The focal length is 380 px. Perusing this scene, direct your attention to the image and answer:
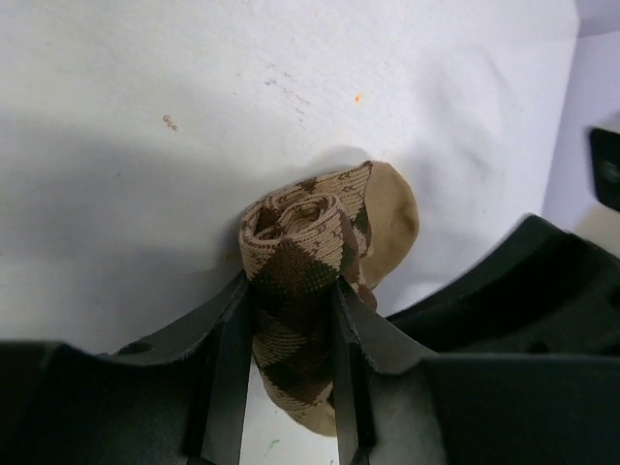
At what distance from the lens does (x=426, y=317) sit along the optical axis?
0.17m

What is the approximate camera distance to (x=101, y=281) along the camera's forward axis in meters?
0.12

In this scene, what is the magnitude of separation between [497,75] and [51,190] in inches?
14.37

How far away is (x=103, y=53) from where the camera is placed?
109 millimetres

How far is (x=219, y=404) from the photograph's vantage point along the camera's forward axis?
0.09 meters

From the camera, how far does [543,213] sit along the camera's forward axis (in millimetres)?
605

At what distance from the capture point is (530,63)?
0.41 metres

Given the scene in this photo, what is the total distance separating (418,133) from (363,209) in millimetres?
109

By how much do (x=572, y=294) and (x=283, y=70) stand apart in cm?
14.9

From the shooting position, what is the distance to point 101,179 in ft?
0.38

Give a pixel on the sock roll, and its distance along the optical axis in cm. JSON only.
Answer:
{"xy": [300, 254], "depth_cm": 12.4}

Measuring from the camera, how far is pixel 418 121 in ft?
0.82

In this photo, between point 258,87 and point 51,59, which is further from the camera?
point 258,87

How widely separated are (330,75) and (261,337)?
0.409 feet

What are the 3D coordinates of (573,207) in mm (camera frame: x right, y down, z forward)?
(410, -42, 581)

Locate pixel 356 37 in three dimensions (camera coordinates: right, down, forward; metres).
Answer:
(0.024, -0.100, 0.190)

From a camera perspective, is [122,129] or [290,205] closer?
[122,129]

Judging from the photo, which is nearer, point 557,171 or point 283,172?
point 283,172
